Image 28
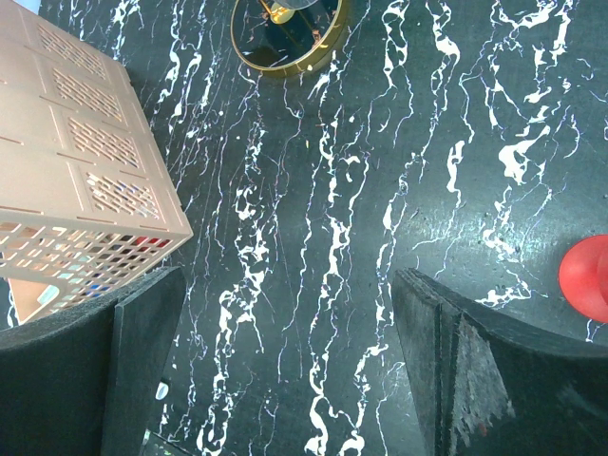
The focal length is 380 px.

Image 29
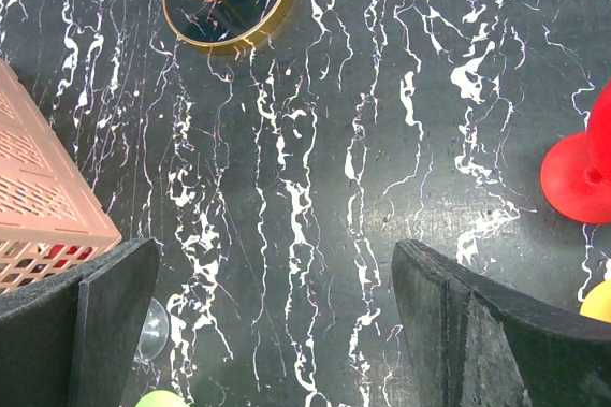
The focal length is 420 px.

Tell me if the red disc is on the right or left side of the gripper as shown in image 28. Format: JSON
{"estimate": "right"}
